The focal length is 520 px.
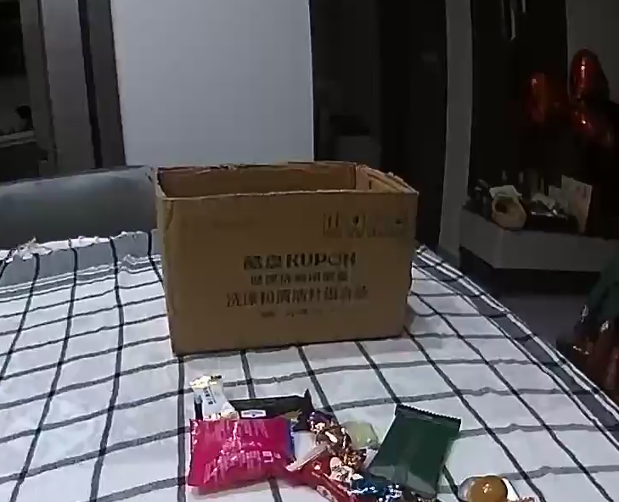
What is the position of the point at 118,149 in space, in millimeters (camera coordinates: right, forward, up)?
(-558, 1509, 330)

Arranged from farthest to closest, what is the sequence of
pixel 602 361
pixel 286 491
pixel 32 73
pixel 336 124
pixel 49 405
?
pixel 336 124, pixel 32 73, pixel 602 361, pixel 49 405, pixel 286 491

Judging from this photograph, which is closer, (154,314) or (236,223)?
(236,223)

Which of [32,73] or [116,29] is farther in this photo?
[32,73]

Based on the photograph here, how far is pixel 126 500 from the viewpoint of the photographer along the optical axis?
0.935 feet

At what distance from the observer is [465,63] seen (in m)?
2.611

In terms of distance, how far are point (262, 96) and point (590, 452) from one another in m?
1.419

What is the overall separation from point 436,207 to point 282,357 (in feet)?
9.137

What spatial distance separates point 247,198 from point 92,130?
4.262 feet

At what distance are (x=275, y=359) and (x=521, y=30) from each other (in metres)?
2.708

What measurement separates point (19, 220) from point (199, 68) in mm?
855

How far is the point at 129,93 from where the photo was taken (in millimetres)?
1465

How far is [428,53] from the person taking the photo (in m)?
3.001

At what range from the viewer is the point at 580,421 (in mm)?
402

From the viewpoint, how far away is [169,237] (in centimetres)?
42.1

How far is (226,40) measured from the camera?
4.906ft

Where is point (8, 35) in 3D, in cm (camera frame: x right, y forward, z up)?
(-186.5, 292.6, 161.2)

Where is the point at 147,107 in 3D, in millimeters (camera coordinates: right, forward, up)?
(-458, 1493, 453)

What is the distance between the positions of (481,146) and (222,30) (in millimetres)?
1654

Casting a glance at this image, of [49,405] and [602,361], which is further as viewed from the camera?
[602,361]

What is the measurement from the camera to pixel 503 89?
8.467 ft

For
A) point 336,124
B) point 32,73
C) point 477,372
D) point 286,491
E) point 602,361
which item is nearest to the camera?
point 286,491

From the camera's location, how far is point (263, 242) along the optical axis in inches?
17.53
